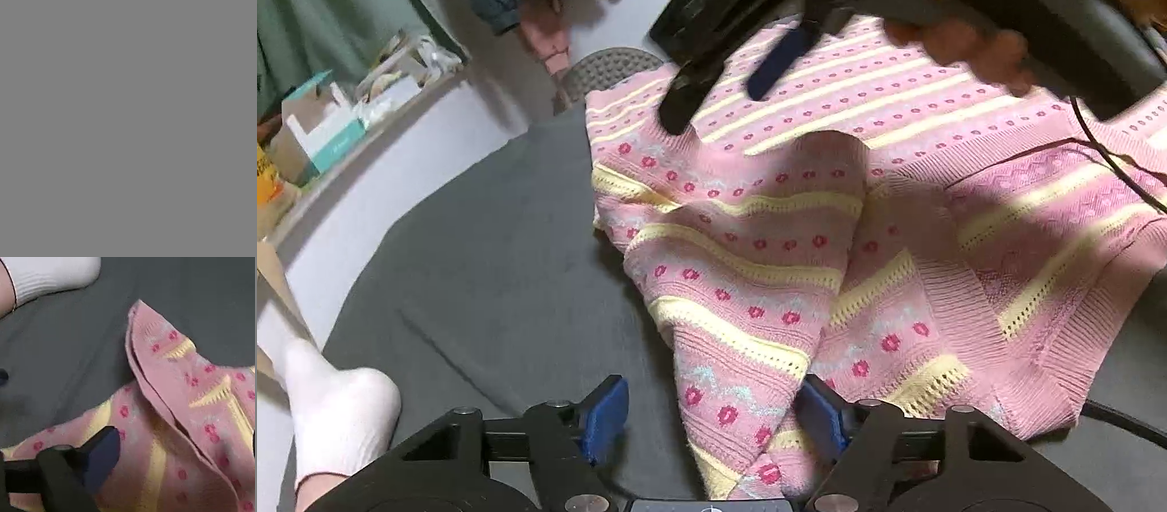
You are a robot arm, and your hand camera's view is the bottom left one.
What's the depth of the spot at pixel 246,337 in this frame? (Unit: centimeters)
It's 26.0 cm away.
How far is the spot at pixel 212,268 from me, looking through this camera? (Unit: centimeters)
I'd estimate 33.4 cm.
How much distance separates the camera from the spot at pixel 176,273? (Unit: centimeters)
It's about 33.2 cm away.
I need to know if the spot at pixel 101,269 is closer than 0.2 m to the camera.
no
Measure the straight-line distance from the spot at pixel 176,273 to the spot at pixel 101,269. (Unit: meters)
Best guess: 0.083 m.
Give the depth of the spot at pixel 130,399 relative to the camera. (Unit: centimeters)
Roughly 22.5 cm from the viewpoint.
